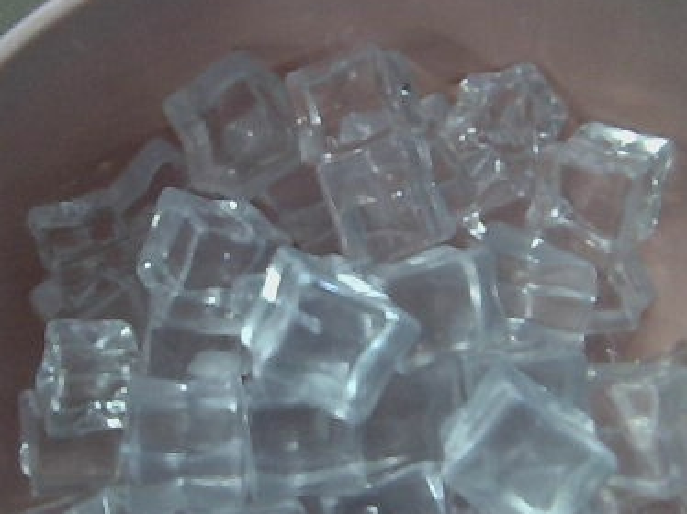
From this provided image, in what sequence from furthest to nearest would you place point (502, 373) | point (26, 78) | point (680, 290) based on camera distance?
point (680, 290)
point (502, 373)
point (26, 78)

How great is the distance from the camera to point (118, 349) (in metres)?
0.178

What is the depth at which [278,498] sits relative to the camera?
0.171 m

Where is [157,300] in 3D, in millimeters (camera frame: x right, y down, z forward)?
(-40, 9, 178)

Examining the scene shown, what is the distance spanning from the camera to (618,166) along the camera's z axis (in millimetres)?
183

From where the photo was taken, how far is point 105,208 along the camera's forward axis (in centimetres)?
18.2

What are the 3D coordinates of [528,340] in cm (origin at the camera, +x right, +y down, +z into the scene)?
(3.8, 1.7, 18.3)

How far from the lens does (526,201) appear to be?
0.611 feet

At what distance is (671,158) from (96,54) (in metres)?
0.118

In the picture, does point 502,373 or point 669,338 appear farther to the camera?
point 669,338

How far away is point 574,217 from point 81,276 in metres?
0.106

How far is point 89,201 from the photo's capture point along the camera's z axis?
18.2 cm

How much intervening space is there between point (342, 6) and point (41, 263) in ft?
0.282

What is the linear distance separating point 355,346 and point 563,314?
5.5 cm

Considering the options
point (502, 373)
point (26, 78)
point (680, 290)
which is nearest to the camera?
point (26, 78)

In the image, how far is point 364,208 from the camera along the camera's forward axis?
18.1 centimetres

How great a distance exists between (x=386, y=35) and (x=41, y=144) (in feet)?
0.245

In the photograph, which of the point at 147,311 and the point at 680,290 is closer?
the point at 147,311

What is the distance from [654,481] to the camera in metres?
0.189

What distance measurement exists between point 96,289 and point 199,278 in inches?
0.95

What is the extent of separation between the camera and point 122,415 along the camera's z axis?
0.577 feet

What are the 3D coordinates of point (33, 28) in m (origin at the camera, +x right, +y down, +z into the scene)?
(-0.050, -0.037, 0.133)
